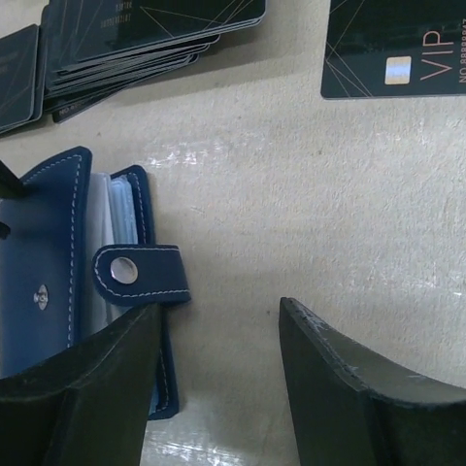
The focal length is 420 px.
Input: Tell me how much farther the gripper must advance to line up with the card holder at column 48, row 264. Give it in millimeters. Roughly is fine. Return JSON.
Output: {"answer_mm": 11}
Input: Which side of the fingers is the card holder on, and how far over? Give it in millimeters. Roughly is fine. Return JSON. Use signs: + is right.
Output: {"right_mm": -59}
